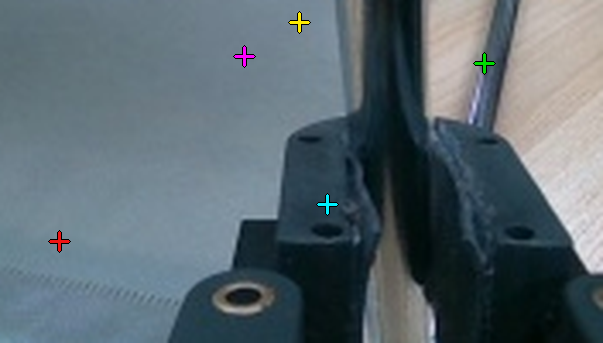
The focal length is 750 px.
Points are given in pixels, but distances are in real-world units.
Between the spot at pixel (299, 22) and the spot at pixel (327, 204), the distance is 208 mm.
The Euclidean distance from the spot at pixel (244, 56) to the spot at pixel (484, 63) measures 85 mm.
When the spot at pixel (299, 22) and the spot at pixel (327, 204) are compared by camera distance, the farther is the spot at pixel (299, 22).
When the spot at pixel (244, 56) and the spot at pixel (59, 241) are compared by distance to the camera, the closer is the spot at pixel (59, 241).
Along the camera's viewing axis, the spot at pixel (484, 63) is 242 mm out.
